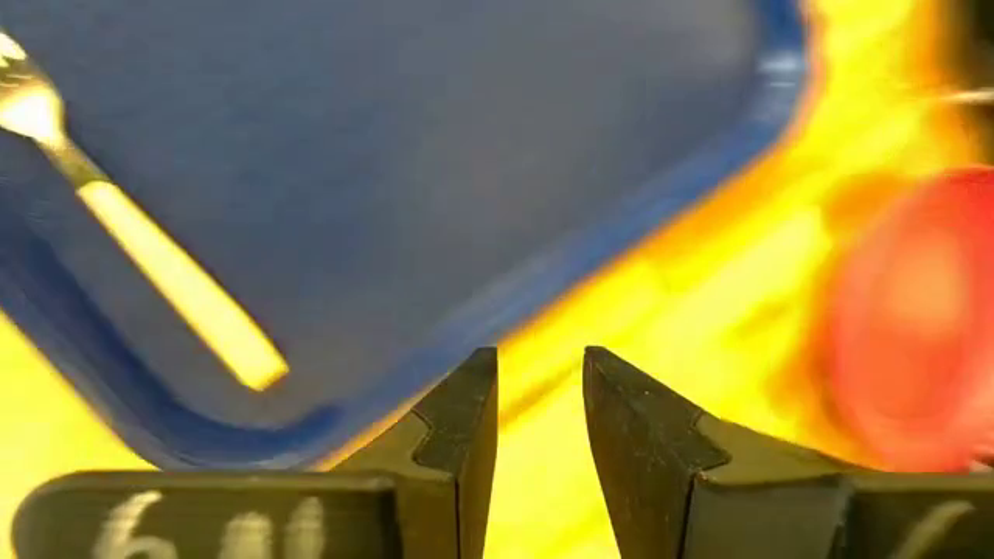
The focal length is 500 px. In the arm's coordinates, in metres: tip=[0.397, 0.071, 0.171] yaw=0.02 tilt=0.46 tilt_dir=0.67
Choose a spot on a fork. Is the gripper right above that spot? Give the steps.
Fork: pixel (33, 111)
Spot straight below the gripper: (403, 296)
Offset right in the image ≈ -0.151 m
Offset up in the image ≈ 0.084 m
Image right, in the arm's axes = (cos(yaw), sin(yaw)) = (cos(0.02), sin(0.02)) = (1.000, 0.020)
Image up, in the arm's axes = (-sin(yaw), cos(yaw)) = (-0.020, 1.000)
Move = offset right × image right + offset up × image up = -0.151 × (1.000, 0.020) + 0.084 × (-0.020, 1.000) = (-0.153, 0.081) m
Goal = tip + move = (0.397, 0.071) + (-0.153, 0.081) = (0.244, 0.152) m
Distance to move = √((-0.153)² + 0.081²) = 0.173 m
Lined up (within 0.02 m)? 0.173 ≥ 0.02, so no
